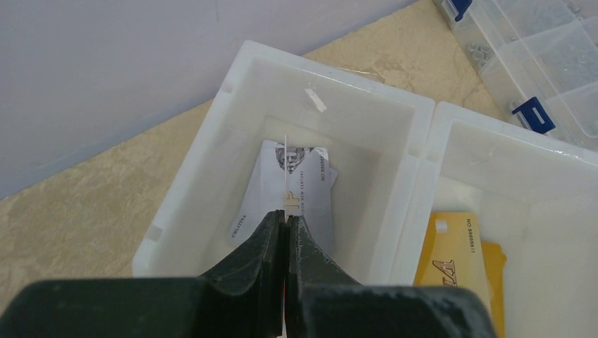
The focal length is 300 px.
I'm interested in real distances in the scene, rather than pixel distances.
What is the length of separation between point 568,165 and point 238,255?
7.51 inches

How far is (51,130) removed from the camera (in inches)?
8.29

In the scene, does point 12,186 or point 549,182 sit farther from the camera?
point 12,186

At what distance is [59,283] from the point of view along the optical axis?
0.108 feet

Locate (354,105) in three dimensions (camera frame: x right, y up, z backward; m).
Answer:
(0.032, 0.042, -0.193)

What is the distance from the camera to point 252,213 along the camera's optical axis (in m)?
0.229

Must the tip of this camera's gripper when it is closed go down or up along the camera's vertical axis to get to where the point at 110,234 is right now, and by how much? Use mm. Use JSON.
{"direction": "down", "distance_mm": 24}

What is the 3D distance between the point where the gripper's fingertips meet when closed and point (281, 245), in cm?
3.7

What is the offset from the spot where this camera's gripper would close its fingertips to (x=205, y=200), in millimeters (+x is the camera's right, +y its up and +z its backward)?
(-53, 7, -39)

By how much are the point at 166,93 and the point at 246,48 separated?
0.090 m

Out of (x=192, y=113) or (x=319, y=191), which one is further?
(x=192, y=113)

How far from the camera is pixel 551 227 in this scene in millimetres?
205

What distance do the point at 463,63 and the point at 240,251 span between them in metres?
0.273

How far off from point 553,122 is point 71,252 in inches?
14.31

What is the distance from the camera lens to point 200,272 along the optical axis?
0.216m

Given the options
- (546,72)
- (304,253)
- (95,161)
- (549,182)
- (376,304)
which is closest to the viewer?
(376,304)

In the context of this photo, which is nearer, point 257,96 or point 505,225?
point 257,96

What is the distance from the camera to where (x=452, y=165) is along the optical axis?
21.5 centimetres

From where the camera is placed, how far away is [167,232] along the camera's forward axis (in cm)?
15.5

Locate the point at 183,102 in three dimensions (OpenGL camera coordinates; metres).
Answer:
(-0.100, 0.058, -0.251)

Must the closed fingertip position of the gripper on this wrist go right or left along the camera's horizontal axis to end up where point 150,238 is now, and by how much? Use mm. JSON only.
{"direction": "left", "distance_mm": 69}

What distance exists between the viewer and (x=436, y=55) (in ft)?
0.900

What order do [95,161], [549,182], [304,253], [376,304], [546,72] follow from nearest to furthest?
1. [376,304]
2. [304,253]
3. [549,182]
4. [546,72]
5. [95,161]

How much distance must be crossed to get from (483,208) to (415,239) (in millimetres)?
116

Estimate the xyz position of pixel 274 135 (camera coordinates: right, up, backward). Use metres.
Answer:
(-0.024, 0.030, -0.248)

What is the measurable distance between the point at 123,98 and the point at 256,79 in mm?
103

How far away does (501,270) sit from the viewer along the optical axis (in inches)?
8.44
